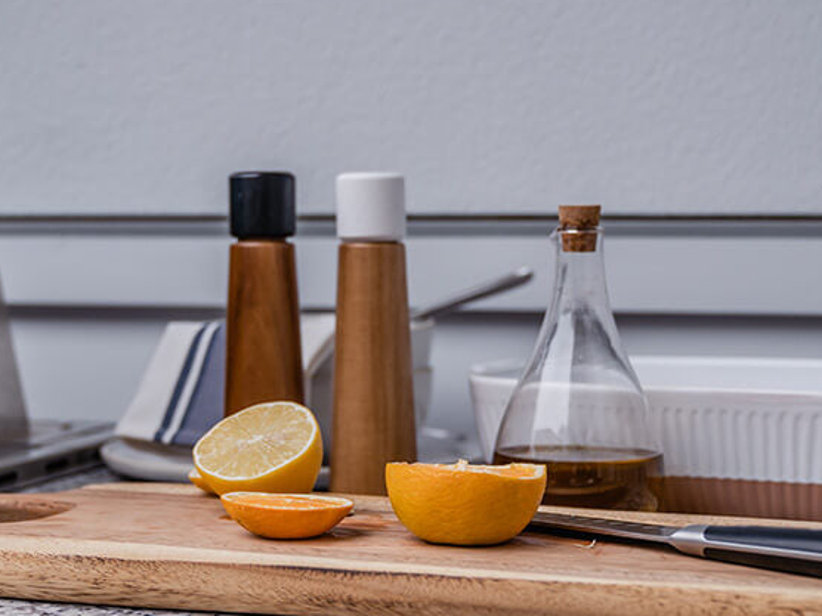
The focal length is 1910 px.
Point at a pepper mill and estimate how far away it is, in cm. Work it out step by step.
Position in the image: (370, 334)
Edges: (370, 491), (373, 175)
Apparent span = √((373 − 370)² + (491 − 175)²) = 316 px
True span ≈ 17.9 cm
Distance from the camera = focal length × true span / apparent span = 1910 × 17.9 / 316 = 108.2 cm
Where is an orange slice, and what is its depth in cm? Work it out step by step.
Position in the image: (464, 500)
Edges: (388, 498), (541, 500)
Apparent span = √((541 − 388)² + (500 − 498)²) = 153 px
True span ≈ 7.5 cm
Distance from the camera = focal length × true span / apparent span = 1910 × 7.5 / 153 = 93.6 cm
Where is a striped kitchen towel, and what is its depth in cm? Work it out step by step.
Position in the image: (200, 380)
Edges: (116, 427), (333, 313)
Apparent span = √((333 − 116)² + (427 − 313)²) = 245 px
True span ≈ 15.7 cm
Distance from the camera = focal length × true span / apparent span = 1910 × 15.7 / 245 = 122.4 cm
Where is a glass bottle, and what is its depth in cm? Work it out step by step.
Position in the image: (583, 389)
Edges: (568, 209), (592, 504)
Apparent span = √((592 − 568)² + (504 − 209)²) = 296 px
True span ≈ 16.0 cm
Distance from the camera = focal length × true span / apparent span = 1910 × 16.0 / 296 = 103.2 cm
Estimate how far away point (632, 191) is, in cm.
134.5
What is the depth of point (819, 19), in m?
1.294
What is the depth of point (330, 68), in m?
1.395
